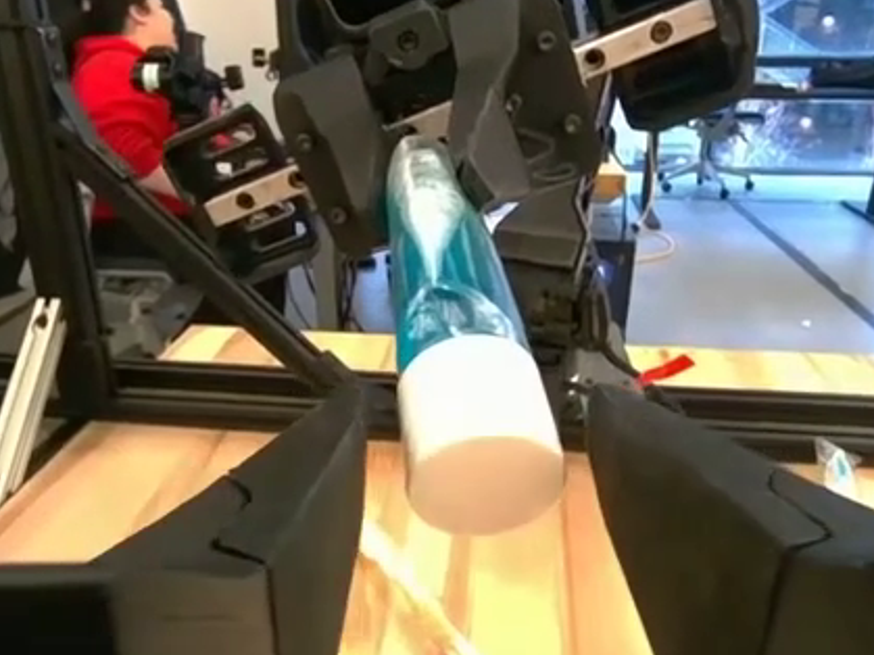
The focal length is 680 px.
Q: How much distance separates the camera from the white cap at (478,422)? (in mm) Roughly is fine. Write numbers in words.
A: eighty-six millimetres
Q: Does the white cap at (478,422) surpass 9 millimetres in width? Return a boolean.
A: true
